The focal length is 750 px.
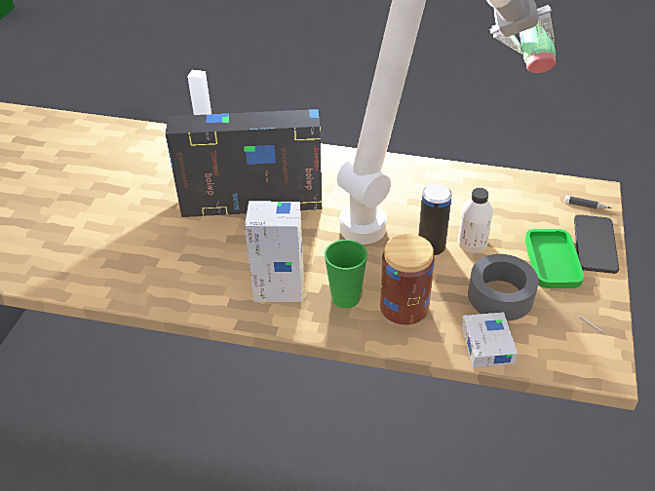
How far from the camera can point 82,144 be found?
1658mm

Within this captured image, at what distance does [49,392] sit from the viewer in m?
2.10

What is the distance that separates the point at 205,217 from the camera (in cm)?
147.5

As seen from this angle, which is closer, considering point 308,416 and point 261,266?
point 261,266

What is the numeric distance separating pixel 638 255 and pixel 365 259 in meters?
1.56

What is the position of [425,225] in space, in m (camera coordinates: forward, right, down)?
(1.339, 0.176, -0.036)

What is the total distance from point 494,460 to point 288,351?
0.90 metres

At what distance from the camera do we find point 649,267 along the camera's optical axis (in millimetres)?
2411

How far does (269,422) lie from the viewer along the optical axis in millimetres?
2016

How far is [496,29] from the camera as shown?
1.42 m

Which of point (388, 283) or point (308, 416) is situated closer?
point (388, 283)

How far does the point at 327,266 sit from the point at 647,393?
126.7 cm

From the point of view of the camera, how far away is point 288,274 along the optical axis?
1.26 m

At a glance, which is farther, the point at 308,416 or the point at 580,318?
the point at 308,416

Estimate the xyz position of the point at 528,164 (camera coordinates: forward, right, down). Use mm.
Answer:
(2826, 766, -310)

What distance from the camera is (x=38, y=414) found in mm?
2053

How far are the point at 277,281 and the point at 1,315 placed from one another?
1279mm

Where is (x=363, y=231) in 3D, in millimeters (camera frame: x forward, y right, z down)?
(1387, 66, -26)

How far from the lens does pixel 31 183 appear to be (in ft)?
5.12

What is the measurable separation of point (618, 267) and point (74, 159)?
44.17 inches

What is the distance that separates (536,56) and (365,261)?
0.57 metres
